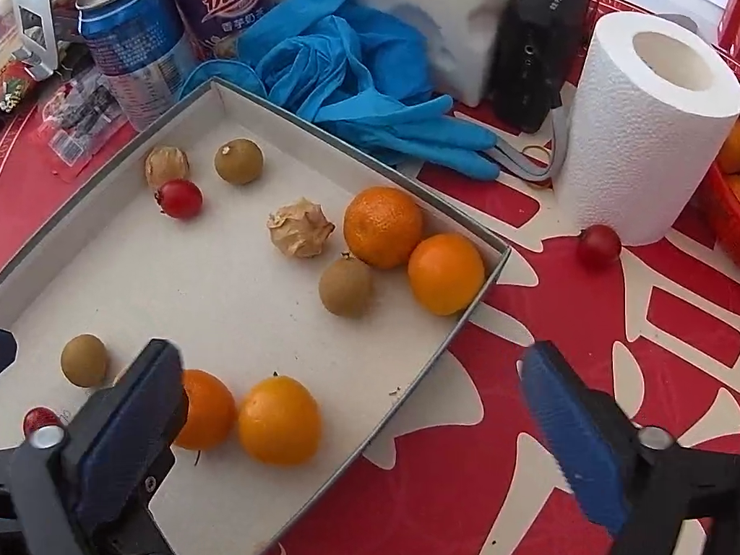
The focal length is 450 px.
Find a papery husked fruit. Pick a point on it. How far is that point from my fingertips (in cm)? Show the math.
Where the fingertips would meet: pixel (353, 342), depth ≈ 12.9 cm
Papery husked fruit: pixel (300, 227), depth ≈ 20.3 cm
Forward = object depth - fingertip depth = 20.3 - 12.9 = 7.4 cm
Right of the fingertips ≈ -2.4 cm
Down from the fingertips ≈ -3.3 cm
Straight-line distance = sqrt(forward^2 + right^2 + down^2) = sqrt(7.4^2 + (-2.4)^2 + (-3.3)^2) = 8.5 cm
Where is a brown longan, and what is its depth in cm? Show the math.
Pixel: (345, 285)
Edges: (331, 313), (363, 264)
Apparent size = sqrt((363 - 331)^2 + (313 - 264)^2) = 59 px
Physical size ≈ 2.6 cm
Depth = focal length * physical size / apparent size = 450 * 2.6 / 59 = 19.8 cm
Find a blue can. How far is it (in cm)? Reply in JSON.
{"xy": [131, 43], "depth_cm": 22.6}
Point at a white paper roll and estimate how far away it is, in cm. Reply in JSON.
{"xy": [644, 129], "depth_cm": 15.0}
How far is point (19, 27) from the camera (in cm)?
31.5
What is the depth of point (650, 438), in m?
0.06
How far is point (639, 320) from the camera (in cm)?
18.5
